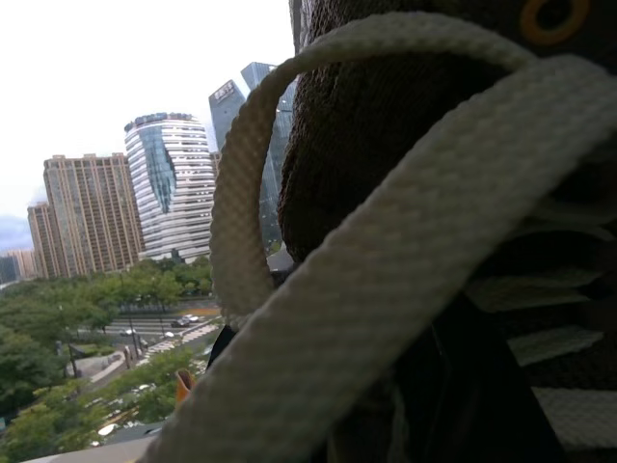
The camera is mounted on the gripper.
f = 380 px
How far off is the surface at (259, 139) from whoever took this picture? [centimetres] 7.6
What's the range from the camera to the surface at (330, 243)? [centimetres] 5.7
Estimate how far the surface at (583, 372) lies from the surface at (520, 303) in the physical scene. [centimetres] 2.1
